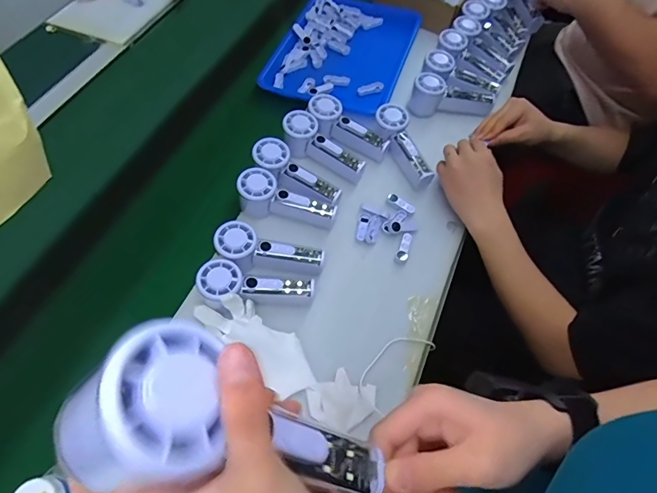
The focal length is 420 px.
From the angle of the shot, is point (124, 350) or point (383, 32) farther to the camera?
point (383, 32)

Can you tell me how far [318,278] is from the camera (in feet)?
2.021

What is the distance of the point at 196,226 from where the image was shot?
911mm

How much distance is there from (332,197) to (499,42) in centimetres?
55.0

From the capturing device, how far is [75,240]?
2.702 ft

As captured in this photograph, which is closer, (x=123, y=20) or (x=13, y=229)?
(x=13, y=229)

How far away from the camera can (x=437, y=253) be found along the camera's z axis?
0.652 m

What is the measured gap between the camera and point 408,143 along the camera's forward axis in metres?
0.703

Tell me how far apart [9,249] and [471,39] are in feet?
3.194

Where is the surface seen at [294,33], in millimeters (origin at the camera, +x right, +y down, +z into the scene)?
(-70, -443, 873)

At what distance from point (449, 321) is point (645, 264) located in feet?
1.026

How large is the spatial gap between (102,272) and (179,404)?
81.1 cm

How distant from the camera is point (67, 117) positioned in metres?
0.770

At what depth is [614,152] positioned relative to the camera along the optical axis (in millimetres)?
765

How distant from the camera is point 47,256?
2.632 ft

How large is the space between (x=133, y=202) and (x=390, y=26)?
668 millimetres

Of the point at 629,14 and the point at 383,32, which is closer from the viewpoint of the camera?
the point at 629,14

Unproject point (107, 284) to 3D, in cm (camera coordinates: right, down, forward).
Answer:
(-45.7, 7.9, 86.8)

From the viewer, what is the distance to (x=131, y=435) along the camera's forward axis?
14.3 cm

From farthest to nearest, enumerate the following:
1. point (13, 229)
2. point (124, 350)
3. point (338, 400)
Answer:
point (13, 229) > point (338, 400) > point (124, 350)

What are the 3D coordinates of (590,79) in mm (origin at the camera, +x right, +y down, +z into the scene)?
(567, -362, 911)

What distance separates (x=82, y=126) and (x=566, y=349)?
896 millimetres

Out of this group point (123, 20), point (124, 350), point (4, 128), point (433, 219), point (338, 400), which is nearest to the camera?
point (124, 350)
